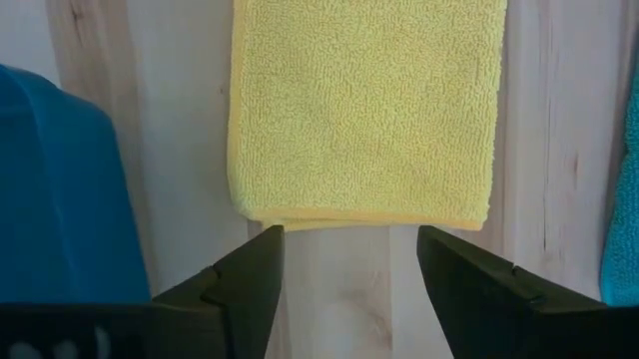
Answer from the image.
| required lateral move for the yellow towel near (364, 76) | Right |
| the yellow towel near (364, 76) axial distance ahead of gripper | 9.3 cm |
